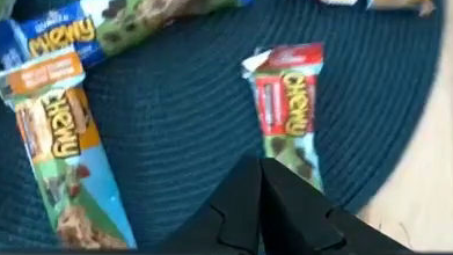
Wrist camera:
Is the gap between the fingertips and the red-labelled bar at (289, 114) smaller than 210 mm?
A. Yes
B. No
Answer: A.
